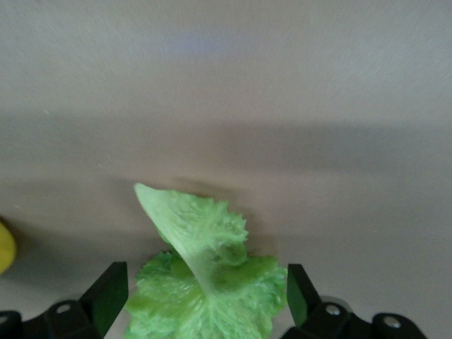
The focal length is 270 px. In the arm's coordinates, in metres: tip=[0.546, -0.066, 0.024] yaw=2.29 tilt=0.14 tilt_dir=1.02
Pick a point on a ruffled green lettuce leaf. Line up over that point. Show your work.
Ruffled green lettuce leaf: at (205, 283)
Spot straight below the gripper: (209, 270)
Error right in the picture ≈ -0.002 m
Error up in the picture ≈ -0.009 m
Picture right, in the arm's axes = (cos(yaw), sin(yaw)) = (cos(2.29), sin(2.29)) = (-0.659, 0.752)
Picture up, in the arm's axes = (-sin(yaw), cos(yaw)) = (-0.752, -0.659)
Move = error right * picture right + error up * picture up = -0.002 * (-0.659, 0.752) + (-0.009) * (-0.752, -0.659) = (0.008, 0.004) m
Goal = tip + move = (0.546, -0.066) + (0.008, 0.004) = (0.554, -0.062) m
Distance to move = sqrt(0.008^2 + 0.004^2) = 0.009 m
Lined up to begin with (within 0.02 m)? 0.009 < 0.02, so yes
